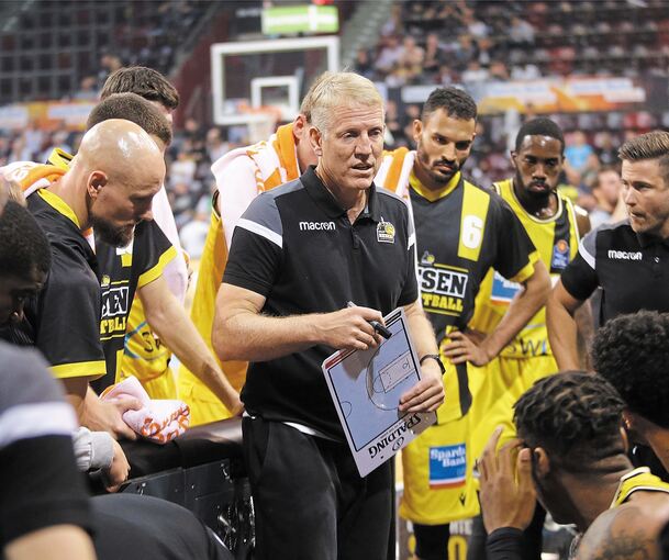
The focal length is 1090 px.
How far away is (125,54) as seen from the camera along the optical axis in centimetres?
2288

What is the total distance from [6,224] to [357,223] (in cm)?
168

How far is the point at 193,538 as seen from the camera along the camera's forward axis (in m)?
2.16

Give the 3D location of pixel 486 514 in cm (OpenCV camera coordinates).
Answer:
(40, 62, 286)

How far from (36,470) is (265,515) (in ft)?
6.62

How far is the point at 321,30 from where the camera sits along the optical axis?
70.8 ft

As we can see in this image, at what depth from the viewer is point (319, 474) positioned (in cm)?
330

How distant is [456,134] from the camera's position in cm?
548

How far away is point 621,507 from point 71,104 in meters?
20.4

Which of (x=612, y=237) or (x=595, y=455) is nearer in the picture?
(x=595, y=455)

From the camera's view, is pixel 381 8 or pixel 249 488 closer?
pixel 249 488

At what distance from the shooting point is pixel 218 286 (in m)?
4.72

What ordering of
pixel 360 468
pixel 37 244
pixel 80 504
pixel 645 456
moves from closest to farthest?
pixel 80 504
pixel 37 244
pixel 360 468
pixel 645 456

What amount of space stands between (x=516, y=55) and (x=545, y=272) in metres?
15.5

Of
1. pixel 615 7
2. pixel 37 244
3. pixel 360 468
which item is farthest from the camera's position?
pixel 615 7

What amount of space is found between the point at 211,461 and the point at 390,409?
0.58 meters

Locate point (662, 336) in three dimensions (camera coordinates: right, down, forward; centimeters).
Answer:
(88, 15, 293)

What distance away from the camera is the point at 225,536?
11.3 ft

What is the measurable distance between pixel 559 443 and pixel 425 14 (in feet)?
64.9

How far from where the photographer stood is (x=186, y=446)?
3.31 metres

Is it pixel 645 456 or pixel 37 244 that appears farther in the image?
pixel 645 456

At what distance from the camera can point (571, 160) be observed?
1828 centimetres

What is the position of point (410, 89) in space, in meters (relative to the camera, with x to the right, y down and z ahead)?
(1.35, -3.40, 19.47)
